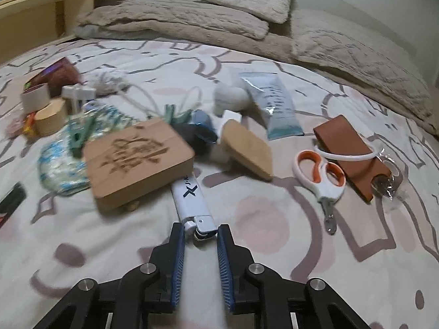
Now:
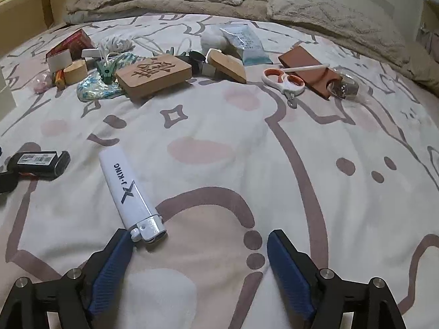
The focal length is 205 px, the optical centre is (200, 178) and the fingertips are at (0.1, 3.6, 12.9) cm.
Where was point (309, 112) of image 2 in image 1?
[349, 240]
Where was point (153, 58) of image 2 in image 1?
[139, 126]
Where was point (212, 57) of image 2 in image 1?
[227, 139]
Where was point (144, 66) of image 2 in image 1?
[123, 145]
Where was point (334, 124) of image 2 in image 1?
[375, 257]
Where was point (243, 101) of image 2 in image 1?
[265, 229]
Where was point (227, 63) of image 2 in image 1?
[248, 148]
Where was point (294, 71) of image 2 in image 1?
[336, 160]
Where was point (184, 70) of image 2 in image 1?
[181, 164]
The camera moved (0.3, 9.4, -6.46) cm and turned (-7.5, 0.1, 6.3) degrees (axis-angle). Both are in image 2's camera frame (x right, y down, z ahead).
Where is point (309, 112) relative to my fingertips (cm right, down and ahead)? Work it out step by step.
Same point in image 1: (349, 240)
Lens distortion: too large to triangulate
Estimated depth ≈ 19.7 cm
Right of the camera ≈ 12.2 cm
Down from the camera ≈ -7.4 cm
Offset = (right, down, depth) - fingertips = (12.2, -7.4, 19.7) - (0.1, 3.6, 12.9) = (12.1, -11.0, 6.8) cm
Is that point where the fingertips would close? no
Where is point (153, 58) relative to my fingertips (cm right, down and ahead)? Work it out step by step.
Same point in image 1: (139, 126)
Lens distortion: too large to triangulate
Estimated depth ≈ 22.2 cm
Right of the camera ≈ -6.0 cm
Down from the camera ≈ -15.2 cm
Offset = (right, down, depth) - fingertips = (-6.0, -15.2, 22.2) - (0.1, 3.6, 12.9) = (-6.1, -18.8, 9.3) cm
Is that point where the fingertips would close? no
